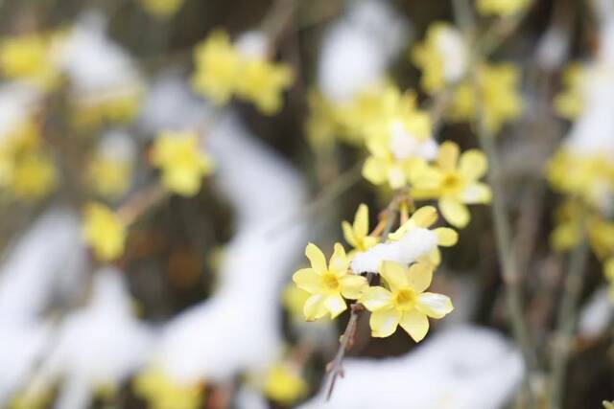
- How wide is the yellow flower at <404, 301>, for grasping purposes in inches?
= 0.9
- What's the distance to the yellow flower at <404, 301> from the camera position in inches?
= 12.8
- From end to end, how long is the clump of snow at <396, 251> in inches?
= 1.0
